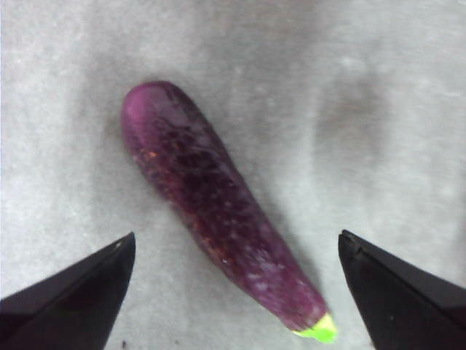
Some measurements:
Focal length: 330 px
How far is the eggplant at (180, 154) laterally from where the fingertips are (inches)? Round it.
left 1

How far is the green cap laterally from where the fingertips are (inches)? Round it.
right 2

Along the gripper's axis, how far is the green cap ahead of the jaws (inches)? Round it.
1

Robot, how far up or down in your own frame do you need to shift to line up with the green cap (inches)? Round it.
down 3

